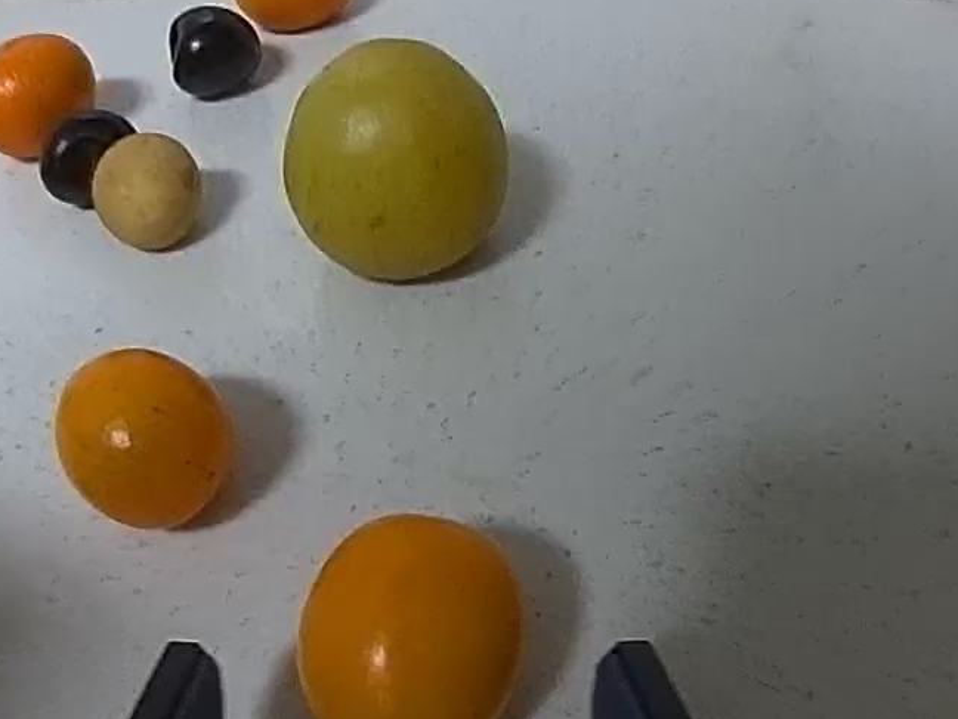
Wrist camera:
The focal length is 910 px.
Check whether the width of the yellow-green fruit at (x=396, y=144) is under 11 centimetres.
Answer:
yes
I'm trying to figure out if the orange at (x=413, y=617) or the yellow-green fruit at (x=396, y=144) is closer to the camera. Which?
Answer:
the orange
